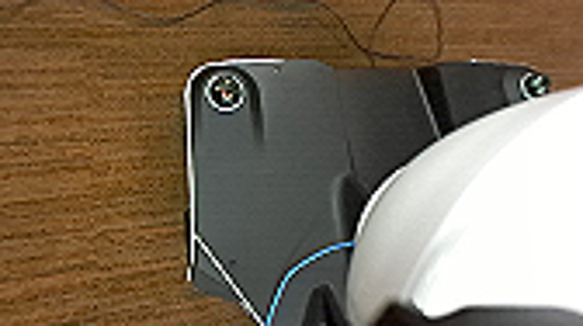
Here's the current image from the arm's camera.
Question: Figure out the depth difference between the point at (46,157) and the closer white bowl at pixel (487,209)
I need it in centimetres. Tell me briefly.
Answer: I'd say 48.3 centimetres.

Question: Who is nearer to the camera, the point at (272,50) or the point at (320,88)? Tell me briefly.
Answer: The point at (320,88) is nearer the lens.

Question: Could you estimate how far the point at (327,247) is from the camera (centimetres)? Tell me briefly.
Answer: About 41.8 centimetres from the camera.

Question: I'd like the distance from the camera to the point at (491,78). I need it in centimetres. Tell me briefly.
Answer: That's 57.4 centimetres.

